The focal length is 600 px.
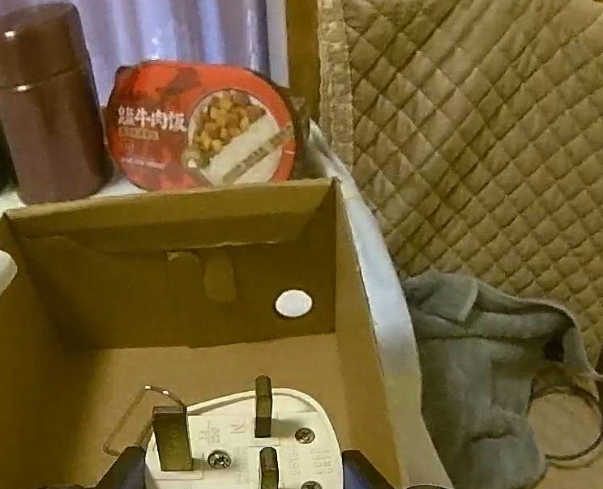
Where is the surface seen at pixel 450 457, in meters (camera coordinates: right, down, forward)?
(0.180, 0.246, 0.674)

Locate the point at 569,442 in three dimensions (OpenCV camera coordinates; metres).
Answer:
(0.365, 0.253, 0.729)

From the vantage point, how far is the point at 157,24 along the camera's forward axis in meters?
1.392

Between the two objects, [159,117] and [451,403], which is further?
[451,403]

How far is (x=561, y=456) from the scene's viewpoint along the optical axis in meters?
0.708

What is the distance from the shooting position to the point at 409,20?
0.575 m

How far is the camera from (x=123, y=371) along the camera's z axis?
1.369ft

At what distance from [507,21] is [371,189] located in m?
0.237

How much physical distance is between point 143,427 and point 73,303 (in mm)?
101

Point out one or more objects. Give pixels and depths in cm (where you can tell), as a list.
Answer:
- thin wire clip (136, 418)
- grey garment (485, 382): 70.5 cm
- quilted beige cover (497, 99): 61.6 cm
- cardboard box (359, 325)
- white plug (245, 471): 12.8 cm

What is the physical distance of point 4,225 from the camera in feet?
1.170

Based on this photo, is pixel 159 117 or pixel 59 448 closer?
pixel 59 448

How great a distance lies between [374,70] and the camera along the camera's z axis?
0.597 metres

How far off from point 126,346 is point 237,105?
238mm

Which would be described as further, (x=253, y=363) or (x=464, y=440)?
(x=464, y=440)

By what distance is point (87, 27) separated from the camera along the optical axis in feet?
4.501

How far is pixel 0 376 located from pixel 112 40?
1.266 m

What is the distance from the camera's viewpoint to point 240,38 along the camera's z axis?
1452mm
